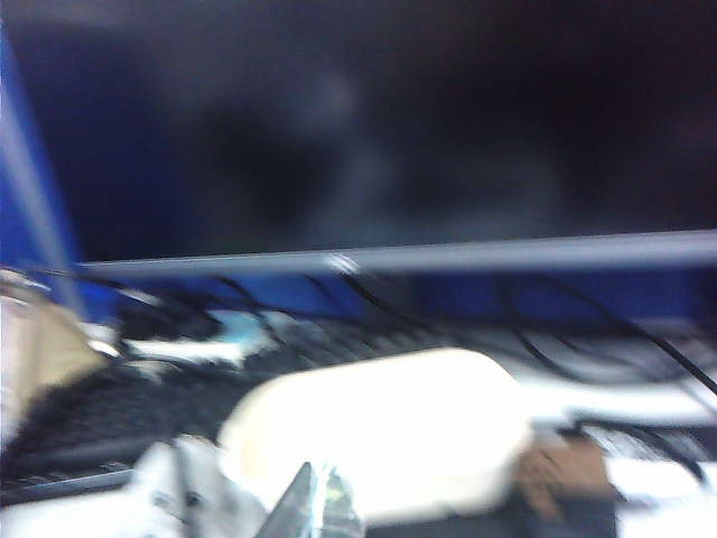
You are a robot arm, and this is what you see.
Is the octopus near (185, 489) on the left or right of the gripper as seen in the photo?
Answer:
Left.
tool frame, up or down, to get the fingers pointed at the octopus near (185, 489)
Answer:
Down.
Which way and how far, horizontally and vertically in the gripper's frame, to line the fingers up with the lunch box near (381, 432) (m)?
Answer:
Right 0.017 metres, down 0.223 metres.
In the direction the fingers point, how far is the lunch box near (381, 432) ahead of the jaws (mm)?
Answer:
Roughly 200 millimetres.
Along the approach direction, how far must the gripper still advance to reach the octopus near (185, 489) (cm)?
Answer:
Roughly 13.6 centimetres.
